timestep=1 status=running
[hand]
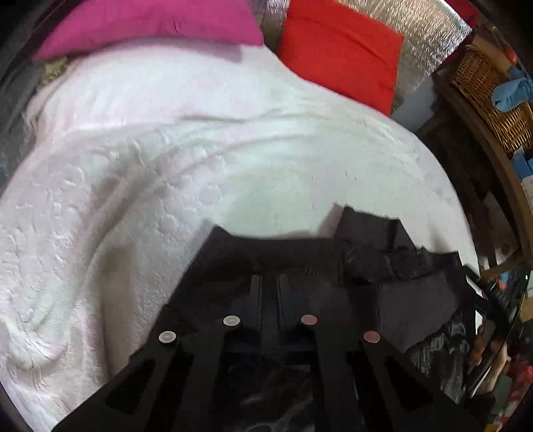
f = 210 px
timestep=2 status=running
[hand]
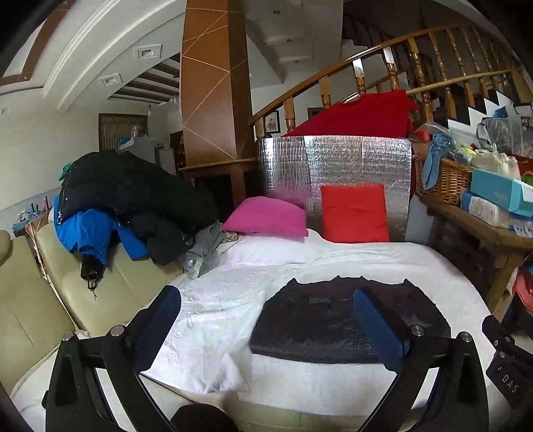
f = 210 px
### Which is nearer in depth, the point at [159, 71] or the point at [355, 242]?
point at [355, 242]

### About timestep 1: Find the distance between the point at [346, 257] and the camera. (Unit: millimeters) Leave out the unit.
180

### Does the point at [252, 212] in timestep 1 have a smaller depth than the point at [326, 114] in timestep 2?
Yep

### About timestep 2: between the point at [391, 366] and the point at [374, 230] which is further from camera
point at [374, 230]

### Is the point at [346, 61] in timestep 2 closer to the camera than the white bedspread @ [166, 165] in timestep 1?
Nope

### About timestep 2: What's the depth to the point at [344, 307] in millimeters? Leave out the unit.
482

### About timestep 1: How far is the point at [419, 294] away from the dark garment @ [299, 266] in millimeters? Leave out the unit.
156

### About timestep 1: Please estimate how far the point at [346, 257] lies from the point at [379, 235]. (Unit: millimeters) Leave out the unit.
71

